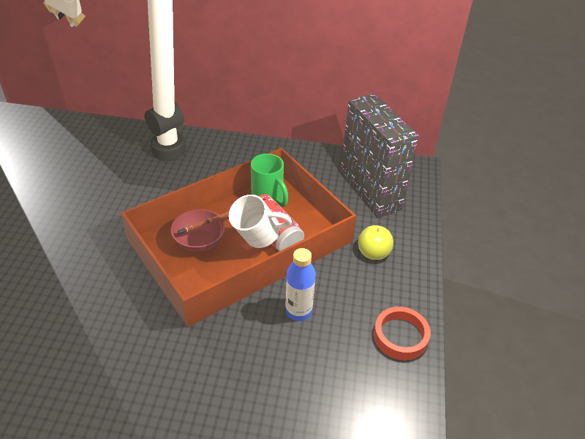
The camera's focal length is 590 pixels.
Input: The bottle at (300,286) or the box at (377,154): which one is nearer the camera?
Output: bottle
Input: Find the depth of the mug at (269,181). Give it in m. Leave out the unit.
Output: 1.20
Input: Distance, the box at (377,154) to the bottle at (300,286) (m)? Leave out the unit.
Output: 0.35
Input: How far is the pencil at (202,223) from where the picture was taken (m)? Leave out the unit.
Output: 1.16
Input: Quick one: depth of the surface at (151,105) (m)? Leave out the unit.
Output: 1.68
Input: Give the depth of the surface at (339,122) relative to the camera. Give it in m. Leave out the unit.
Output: 1.62
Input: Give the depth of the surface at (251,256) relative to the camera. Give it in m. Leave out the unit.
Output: 1.16
